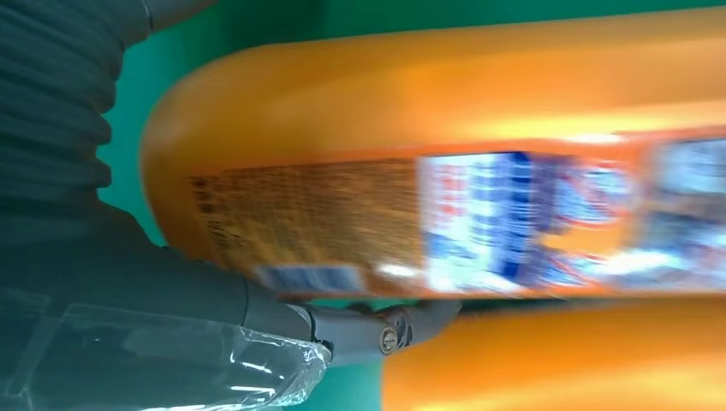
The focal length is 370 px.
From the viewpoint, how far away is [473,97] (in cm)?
7.6

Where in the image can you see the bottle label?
(513, 223)
